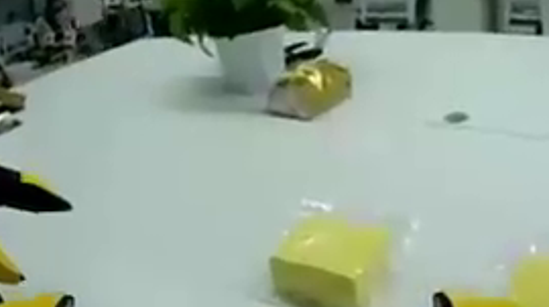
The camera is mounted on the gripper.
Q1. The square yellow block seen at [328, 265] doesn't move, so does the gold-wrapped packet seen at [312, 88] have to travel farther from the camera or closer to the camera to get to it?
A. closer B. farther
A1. A

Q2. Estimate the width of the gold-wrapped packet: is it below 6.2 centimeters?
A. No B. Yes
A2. A

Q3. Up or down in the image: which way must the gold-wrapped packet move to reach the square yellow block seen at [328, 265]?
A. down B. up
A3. A

